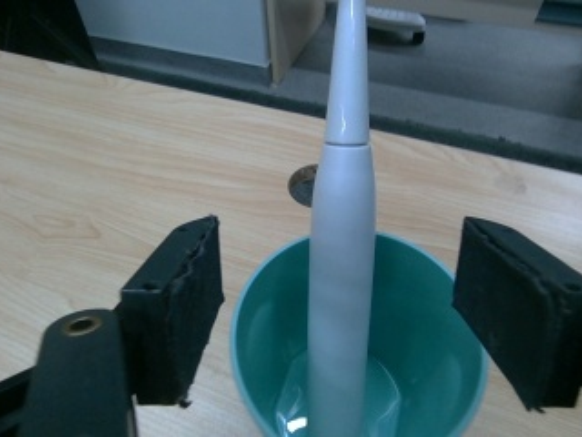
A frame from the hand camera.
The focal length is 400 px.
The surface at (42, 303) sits 25.9 cm from the camera.
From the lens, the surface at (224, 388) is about 21.9 cm away.
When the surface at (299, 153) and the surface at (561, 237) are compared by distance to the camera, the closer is the surface at (561, 237).
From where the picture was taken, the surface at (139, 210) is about 30.8 cm away.
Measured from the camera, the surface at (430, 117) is 132.4 cm away.
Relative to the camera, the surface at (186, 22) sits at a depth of 143.9 cm.
